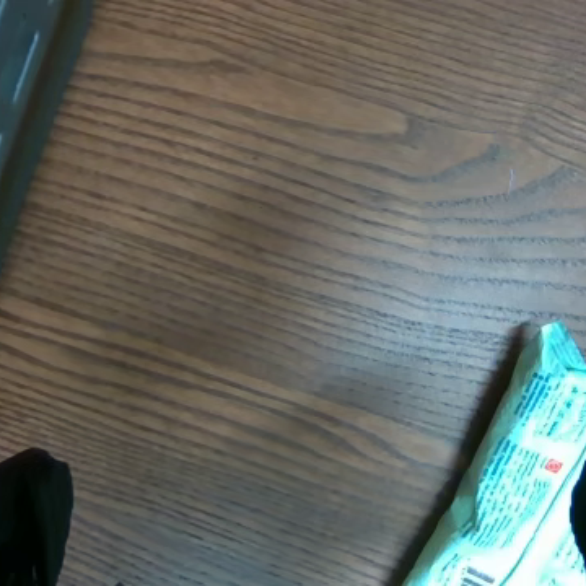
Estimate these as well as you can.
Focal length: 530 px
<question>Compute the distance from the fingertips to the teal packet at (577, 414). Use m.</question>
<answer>roughly 0.127 meters</answer>
